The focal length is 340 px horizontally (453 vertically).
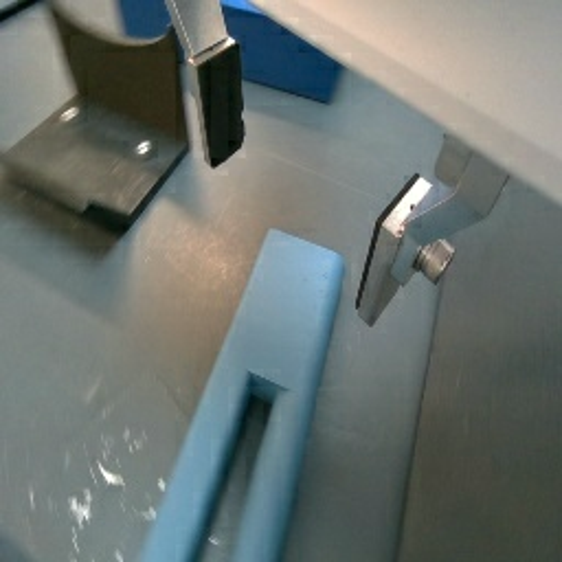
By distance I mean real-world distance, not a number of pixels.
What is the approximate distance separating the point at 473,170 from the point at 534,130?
0.079 feet

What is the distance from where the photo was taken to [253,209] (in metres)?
0.253

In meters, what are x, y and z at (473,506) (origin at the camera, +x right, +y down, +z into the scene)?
(0.079, 0.067, 0.135)

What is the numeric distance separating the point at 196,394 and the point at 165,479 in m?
0.035

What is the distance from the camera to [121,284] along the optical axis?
0.710 feet

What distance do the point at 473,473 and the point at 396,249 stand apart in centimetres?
8.8

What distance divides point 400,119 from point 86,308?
0.941 ft

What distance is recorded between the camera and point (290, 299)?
0.192 meters

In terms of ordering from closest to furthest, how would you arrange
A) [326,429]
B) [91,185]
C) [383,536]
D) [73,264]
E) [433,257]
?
[433,257]
[383,536]
[326,429]
[73,264]
[91,185]

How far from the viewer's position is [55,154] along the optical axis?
10.37 inches

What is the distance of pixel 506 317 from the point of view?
17.1cm

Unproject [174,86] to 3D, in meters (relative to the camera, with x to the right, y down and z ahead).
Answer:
(-0.073, -0.107, 0.250)

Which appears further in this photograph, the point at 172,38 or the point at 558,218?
the point at 172,38

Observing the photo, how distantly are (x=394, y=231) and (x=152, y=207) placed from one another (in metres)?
0.195

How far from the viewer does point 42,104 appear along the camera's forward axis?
307 mm

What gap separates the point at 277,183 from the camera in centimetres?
26.8

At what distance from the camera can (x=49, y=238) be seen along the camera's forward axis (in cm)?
23.2

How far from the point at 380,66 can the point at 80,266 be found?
0.696 feet

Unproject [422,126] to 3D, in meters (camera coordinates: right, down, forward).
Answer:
(0.137, -0.107, 0.315)

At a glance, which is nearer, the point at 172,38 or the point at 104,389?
the point at 104,389

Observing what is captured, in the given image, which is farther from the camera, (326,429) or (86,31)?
(86,31)

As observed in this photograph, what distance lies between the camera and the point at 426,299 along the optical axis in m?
0.220

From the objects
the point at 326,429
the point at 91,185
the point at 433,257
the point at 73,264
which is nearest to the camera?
the point at 433,257
